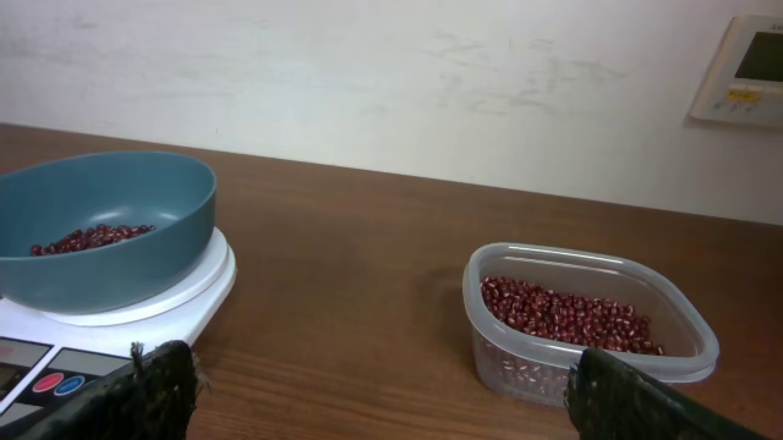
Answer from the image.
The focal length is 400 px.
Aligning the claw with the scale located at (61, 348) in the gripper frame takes 8.7 inches to the left and 4.7 inches down.
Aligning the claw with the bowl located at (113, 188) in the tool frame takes 10.0 inches to the left and 2.1 inches down.
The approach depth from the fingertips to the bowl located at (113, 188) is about 10.5 inches.
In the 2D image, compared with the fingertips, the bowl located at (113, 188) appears higher.
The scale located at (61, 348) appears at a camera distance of 10.5 inches.
